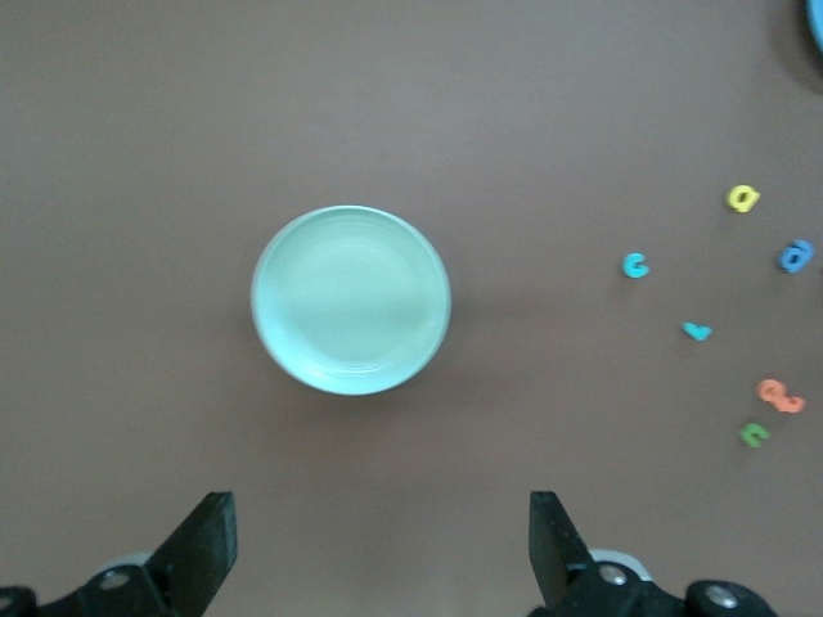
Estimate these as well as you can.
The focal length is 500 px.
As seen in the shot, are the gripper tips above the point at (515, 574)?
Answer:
yes
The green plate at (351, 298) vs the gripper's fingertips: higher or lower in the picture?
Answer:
higher
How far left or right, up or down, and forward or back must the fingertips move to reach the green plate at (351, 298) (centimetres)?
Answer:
left: 5.7 cm, then up: 4.7 cm, then forward: 36.4 cm
